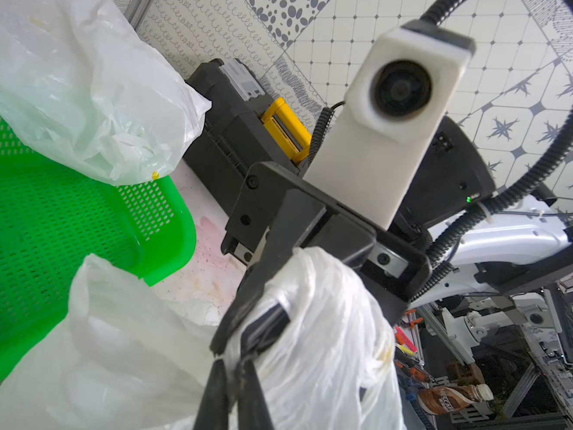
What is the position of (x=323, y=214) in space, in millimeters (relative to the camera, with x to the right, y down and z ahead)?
(16, -1, 142)

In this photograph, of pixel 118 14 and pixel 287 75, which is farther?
pixel 287 75

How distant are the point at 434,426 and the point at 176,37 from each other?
117.9cm

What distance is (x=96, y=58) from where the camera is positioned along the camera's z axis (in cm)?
33.1

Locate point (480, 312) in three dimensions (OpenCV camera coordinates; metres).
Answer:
(0.775, 0.373, 1.379)

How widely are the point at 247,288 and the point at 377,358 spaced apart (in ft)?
0.185

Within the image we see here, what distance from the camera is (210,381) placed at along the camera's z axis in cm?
8.0

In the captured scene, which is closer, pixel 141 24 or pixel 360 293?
pixel 360 293

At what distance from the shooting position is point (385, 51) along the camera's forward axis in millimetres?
118

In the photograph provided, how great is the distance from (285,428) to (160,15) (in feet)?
2.852

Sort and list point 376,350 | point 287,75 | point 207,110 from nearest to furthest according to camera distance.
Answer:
point 376,350 → point 207,110 → point 287,75

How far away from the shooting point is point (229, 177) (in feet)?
1.952

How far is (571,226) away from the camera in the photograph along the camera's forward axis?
0.404 metres

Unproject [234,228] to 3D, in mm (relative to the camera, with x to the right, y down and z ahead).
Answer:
(-33, 8, 179)

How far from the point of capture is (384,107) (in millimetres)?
129

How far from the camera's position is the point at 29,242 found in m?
0.306

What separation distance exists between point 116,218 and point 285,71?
1.643ft

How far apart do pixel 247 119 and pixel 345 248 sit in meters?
0.469

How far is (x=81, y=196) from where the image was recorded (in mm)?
387

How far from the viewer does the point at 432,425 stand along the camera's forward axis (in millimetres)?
876

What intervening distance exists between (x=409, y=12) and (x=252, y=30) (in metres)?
0.321

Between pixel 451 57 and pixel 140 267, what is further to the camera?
pixel 140 267

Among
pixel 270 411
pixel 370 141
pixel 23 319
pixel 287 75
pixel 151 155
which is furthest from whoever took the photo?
pixel 287 75
